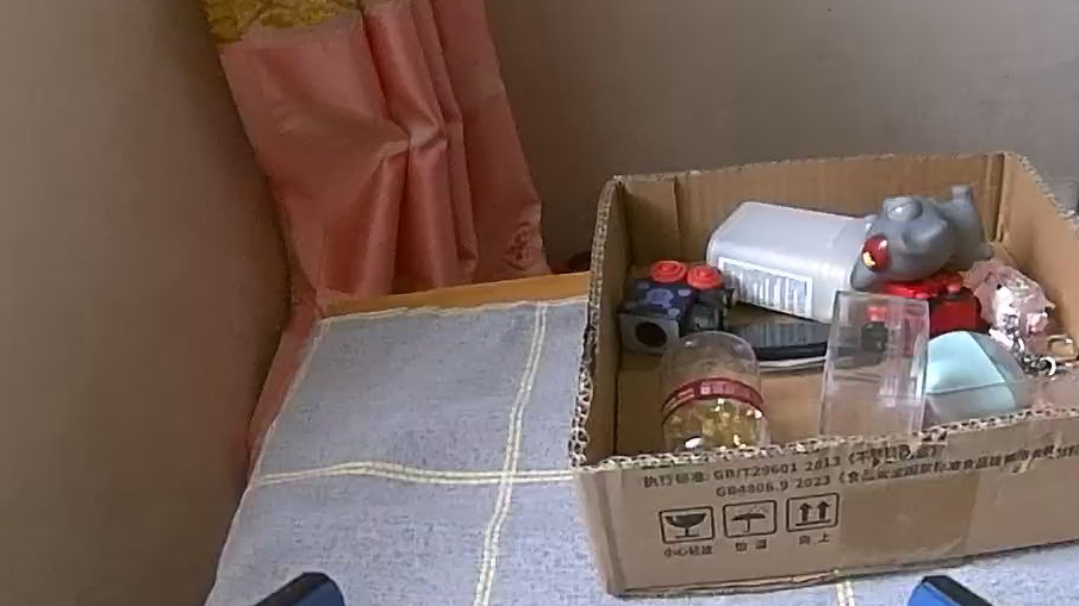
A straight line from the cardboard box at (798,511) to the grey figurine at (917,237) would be 15.9 centimetres long.
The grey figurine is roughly 4.1 centimetres across.
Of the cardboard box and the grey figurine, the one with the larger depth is the grey figurine.
